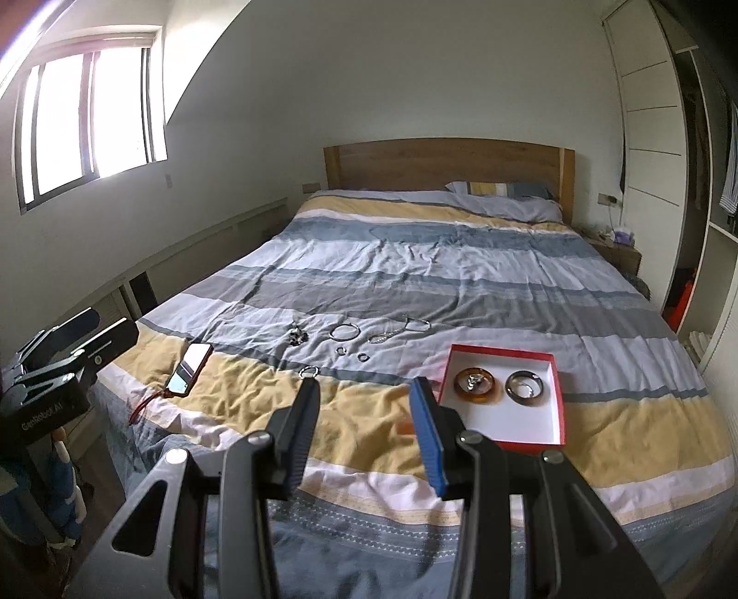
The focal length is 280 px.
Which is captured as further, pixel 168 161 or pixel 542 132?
pixel 542 132

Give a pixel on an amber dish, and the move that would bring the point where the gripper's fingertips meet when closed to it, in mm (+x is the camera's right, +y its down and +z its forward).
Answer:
(475, 386), offset (193, 98, 330)

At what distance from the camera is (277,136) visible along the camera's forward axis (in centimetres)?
201.2

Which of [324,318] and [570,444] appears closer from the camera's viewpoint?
[570,444]

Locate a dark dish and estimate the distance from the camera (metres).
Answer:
[525,390], 0.433 metres

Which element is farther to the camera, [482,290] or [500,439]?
[482,290]

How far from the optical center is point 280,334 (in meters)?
0.65

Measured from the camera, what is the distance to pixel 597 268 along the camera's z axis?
80.9 centimetres

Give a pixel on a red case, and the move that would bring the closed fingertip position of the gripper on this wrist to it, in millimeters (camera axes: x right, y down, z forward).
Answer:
(500, 421), offset (216, 142, 265)

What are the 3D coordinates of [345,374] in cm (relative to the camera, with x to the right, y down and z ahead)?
(-3.7, 12.1, 52.3)

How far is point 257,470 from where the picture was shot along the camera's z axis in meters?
0.07

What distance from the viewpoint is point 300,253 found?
114.1 centimetres

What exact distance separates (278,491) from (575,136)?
2.31 m

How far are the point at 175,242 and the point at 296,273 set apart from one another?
1.01 meters

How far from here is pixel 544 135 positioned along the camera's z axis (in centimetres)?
138.1

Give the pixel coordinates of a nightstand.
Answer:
[618,253]

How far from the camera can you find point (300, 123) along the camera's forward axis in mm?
1918

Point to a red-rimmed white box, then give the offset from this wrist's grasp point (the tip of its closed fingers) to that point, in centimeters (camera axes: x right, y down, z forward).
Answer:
[530, 428], offset (26.3, 15.2, 23.8)

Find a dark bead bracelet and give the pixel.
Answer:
[297, 337]

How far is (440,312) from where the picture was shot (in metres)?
0.68

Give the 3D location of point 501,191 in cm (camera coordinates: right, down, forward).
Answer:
(89.0, -77.6, 158.6)

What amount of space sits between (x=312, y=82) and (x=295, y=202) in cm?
108.6

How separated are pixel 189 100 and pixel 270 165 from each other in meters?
0.96
